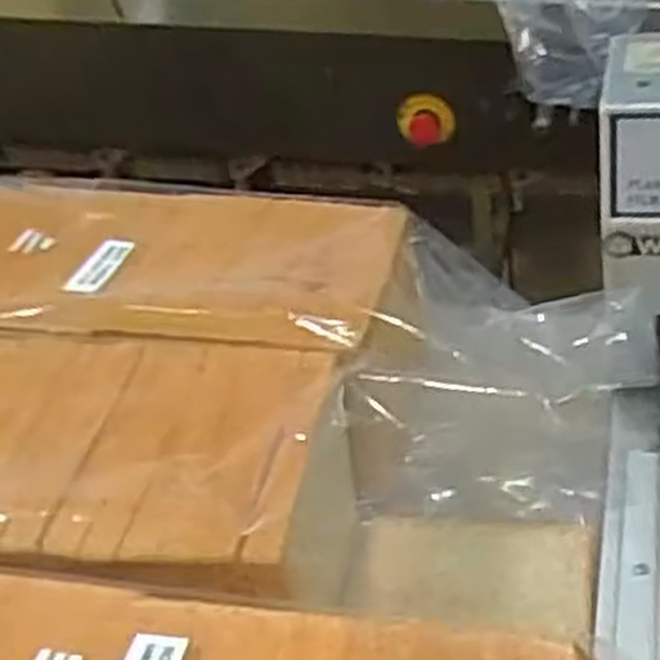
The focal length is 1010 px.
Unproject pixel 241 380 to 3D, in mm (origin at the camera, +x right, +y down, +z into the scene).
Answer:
(-39, 24, 483)

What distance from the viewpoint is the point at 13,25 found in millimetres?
1302

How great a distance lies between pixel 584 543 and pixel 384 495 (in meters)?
0.109

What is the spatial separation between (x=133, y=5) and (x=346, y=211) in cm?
72.4

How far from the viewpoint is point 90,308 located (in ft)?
1.749

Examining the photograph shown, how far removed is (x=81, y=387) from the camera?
489 millimetres

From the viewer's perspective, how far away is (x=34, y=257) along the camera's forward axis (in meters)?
0.579

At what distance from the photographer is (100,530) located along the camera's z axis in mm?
415

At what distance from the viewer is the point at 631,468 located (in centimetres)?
53.5

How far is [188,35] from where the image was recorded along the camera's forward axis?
1231 millimetres

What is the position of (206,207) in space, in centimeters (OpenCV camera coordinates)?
(-6.8, -7.0, 60.4)

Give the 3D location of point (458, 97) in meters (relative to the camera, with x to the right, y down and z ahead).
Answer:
(0.157, -0.280, 1.221)

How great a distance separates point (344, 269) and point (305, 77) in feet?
2.565

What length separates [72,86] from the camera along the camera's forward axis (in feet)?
4.602

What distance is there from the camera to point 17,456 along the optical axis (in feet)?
1.484

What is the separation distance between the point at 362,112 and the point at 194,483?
0.944 metres

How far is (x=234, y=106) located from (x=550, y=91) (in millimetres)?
463
